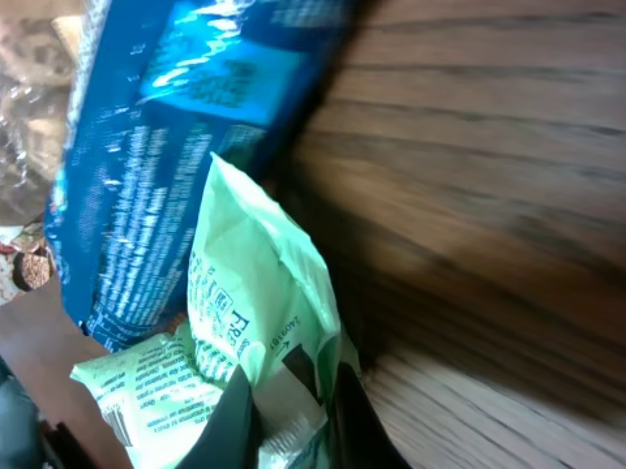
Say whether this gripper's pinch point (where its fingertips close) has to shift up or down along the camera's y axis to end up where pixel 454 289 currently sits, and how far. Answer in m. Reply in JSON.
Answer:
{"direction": "up", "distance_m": 0.023}

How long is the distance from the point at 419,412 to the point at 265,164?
71mm

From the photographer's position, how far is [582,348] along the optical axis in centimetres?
7.5

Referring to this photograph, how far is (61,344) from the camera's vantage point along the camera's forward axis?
298 mm

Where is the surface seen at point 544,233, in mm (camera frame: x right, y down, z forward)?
(39, 0, 73)

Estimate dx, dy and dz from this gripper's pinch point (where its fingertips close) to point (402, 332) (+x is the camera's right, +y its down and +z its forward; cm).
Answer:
(2.5, -1.2, 0.4)

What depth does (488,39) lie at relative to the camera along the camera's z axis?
0.223ft

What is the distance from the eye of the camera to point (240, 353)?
0.264 ft

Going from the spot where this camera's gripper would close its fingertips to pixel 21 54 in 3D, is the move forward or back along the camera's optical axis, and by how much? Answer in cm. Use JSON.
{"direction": "forward", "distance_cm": 2.8}

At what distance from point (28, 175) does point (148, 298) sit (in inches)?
2.93

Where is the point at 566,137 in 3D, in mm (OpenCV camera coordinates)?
(39, -15, 66)

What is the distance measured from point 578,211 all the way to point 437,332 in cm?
3.8

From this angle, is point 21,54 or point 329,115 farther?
point 21,54

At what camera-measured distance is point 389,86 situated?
81mm

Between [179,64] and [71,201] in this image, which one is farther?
[71,201]

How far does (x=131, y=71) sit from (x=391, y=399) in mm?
95

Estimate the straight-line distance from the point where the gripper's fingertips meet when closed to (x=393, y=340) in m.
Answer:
0.026

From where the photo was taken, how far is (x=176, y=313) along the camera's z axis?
12.4 centimetres

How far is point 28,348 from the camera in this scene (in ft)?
1.259

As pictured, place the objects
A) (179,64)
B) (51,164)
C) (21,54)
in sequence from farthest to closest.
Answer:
(51,164) → (21,54) → (179,64)

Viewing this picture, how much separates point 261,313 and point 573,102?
0.061 m

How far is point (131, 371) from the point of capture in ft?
0.354

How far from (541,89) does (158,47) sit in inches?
2.43

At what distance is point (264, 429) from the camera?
6.6 centimetres

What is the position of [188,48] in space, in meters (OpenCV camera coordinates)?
(-0.021, -0.032, 0.071)

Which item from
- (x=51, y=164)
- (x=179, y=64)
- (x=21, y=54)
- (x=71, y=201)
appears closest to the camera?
(x=179, y=64)

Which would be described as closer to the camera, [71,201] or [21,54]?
[71,201]
